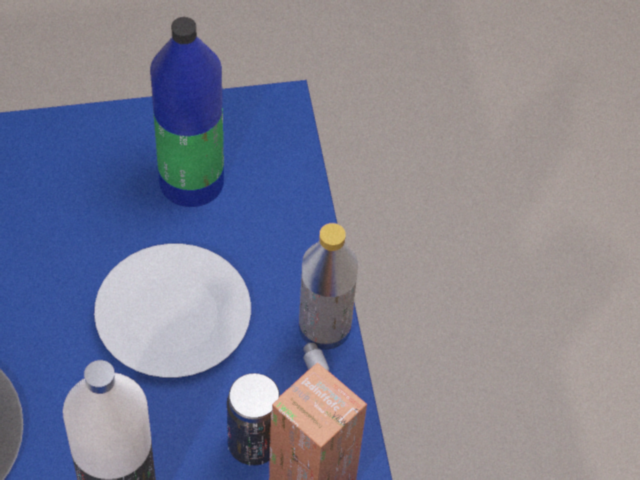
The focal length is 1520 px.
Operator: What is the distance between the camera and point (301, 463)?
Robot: 1.69 m.
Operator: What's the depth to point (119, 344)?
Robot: 1.89 m.
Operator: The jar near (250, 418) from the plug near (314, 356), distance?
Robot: 0.19 m.
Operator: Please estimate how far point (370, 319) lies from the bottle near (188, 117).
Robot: 0.97 m.
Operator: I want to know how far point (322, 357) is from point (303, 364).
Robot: 0.03 m.
